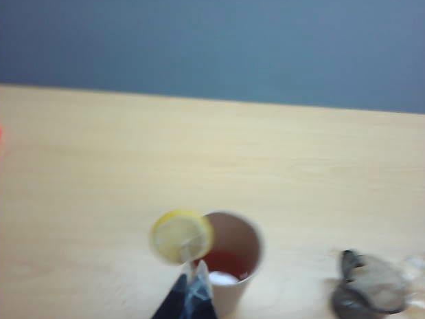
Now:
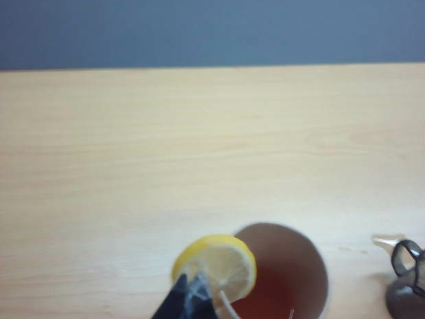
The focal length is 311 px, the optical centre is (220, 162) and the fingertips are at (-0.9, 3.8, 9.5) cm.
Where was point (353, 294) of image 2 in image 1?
[304, 290]
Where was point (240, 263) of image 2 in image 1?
[197, 232]
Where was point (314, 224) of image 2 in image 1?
[281, 233]
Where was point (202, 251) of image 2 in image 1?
[171, 219]
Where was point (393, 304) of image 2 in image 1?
[337, 301]
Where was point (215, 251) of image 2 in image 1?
[181, 221]
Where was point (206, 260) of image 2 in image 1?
[173, 226]
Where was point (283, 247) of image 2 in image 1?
[237, 233]
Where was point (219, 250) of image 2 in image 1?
[183, 221]
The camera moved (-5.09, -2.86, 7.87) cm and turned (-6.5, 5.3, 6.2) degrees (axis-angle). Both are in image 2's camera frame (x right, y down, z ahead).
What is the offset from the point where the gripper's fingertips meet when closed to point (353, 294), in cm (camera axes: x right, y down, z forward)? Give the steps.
Match in image 1: (304, 290)
Lens distortion: small
Without the rotation = (304, 290) rotated by (6.5, -5.3, -6.2) degrees = (282, 241)
Parallax in x = 282 - 353 = -71 px
Pixels from centre = 282 - 220 = 62 px
Depth = (focal length · move right - pixels from centre · move ahead) / parallax = (311 · (-5.09) - 62 · 7.87) / (-71) = (-1582.99 - 487.94) / (-71) = -2070.93 / (-71) = 29.2 cm
Right of the camera = (x - centre x) · depth / focal length = (353 - 220) · 29.2 / 311 = 12.5 cm
Down from the camera = (y - centre y) · depth / focal length = (294 - 162) · 29.2 / 311 = 12.4 cm
From the fingertips = (right, down, depth) - fingertips = (12.5, 12.4, 29.2) - (-0.9, 3.8, 9.5) = (13.4, 8.6, 19.7) cm
If I closed now, would that point be between the fingertips? no
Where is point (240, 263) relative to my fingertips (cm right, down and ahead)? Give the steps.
Match in image 1: (197, 232)
Lens distortion: small
Without the rotation = (197, 232) rotated by (6.5, -5.3, -6.2) degrees = (174, 200)
Parallax in x = 174 - 240 = -66 px
Pixels from centre = 174 - 220 = -46 px
Depth = (focal length · move right - pixels from centre · move ahead) / parallax = (311 · (-5.09) - (-46) · 7.87) / (-66) = (-1582.99 - (-362.02)) / (-66) = -1220.97 / (-66) = 18.5 cm
Right of the camera = (x - centre x) · depth / focal length = (240 - 220) · 18.5 / 311 = 1.2 cm
Down from the camera = (y - centre y) · depth / focal length = (263 - 162) · 18.5 / 311 = 6.0 cm
From the fingertips = (right, down, depth) - fingertips = (1.2, 6.0, 18.5) - (-0.9, 3.8, 9.5) = (2.1, 2.2, 9.0) cm
If I closed now, would that point be between the fingertips? no
